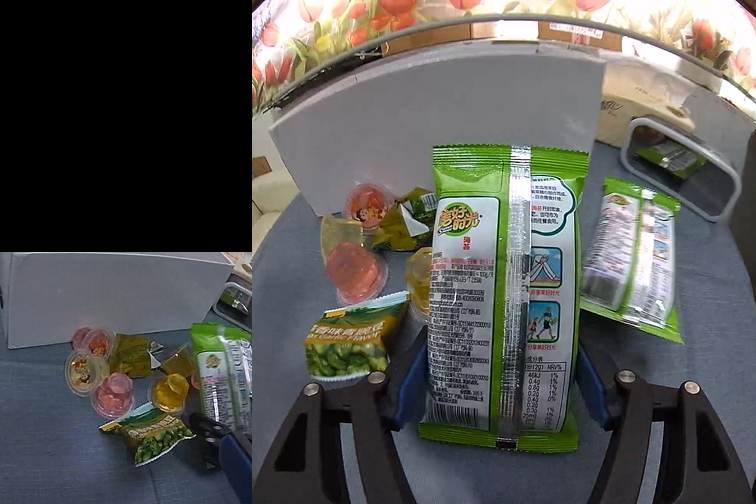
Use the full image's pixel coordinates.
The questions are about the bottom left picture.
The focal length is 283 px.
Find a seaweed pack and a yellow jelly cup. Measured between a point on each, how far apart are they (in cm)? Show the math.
Seaweed pack: pixel (223, 374), depth: about 28.1 cm
Yellow jelly cup: pixel (168, 392), depth: about 29.6 cm
Offset in the image plane: about 6.1 cm
Depth offset = 29.6 - 28.1 = 1.5 cm
Distance = sqrt(offset in the image plane^2 + depth offset^2) = sqrt(6.1^2 + 1.5^2) = 6.3 cm
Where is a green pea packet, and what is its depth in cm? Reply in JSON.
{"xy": [150, 434], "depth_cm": 23.7}
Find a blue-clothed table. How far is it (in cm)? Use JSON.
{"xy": [29, 493], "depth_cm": 20.5}
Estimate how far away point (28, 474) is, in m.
0.22
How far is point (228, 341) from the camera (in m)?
0.29
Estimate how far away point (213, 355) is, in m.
0.28
